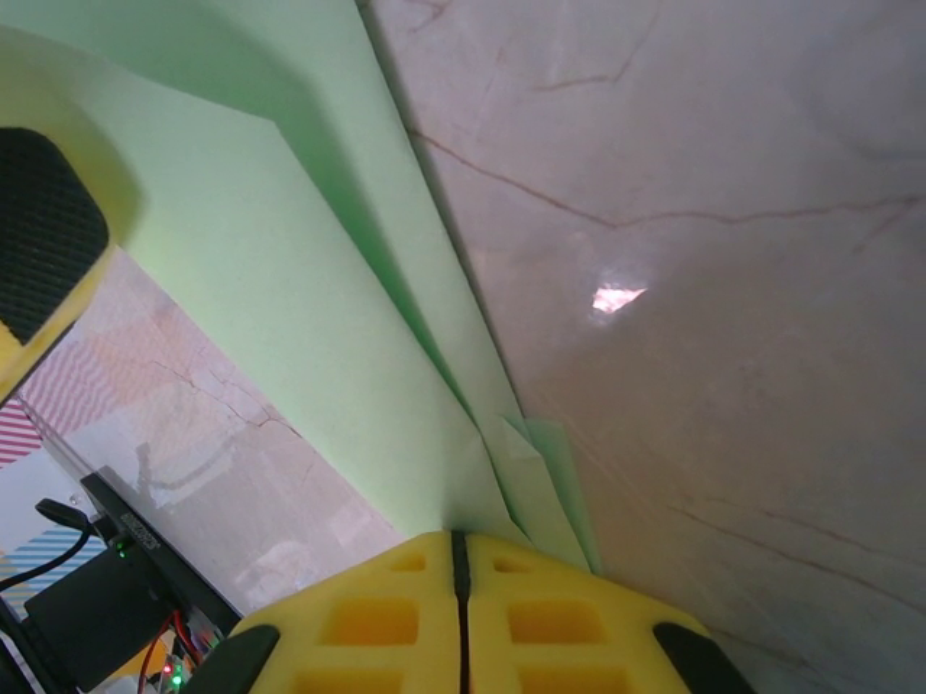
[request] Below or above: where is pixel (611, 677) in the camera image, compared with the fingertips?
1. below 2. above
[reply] 1
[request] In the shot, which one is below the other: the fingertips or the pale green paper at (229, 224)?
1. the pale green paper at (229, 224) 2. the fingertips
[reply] 2
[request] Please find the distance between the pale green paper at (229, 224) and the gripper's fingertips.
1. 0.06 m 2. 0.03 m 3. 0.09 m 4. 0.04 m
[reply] 1
